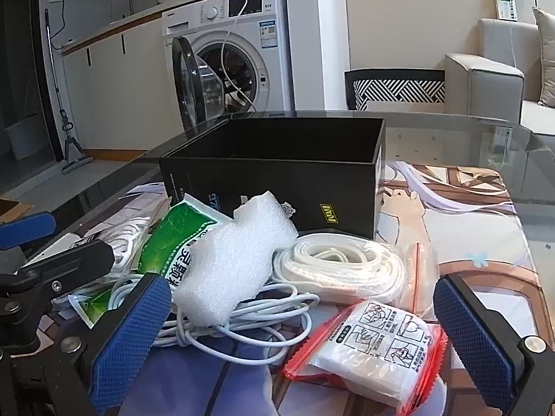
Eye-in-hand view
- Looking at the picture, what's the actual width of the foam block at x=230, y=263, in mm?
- 42 mm.
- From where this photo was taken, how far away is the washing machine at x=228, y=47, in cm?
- 121.8 cm.
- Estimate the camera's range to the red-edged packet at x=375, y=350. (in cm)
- 13.0 cm.
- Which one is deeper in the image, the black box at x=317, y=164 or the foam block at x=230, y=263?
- The black box.
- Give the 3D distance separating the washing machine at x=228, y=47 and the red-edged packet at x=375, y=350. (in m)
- 1.319 m.
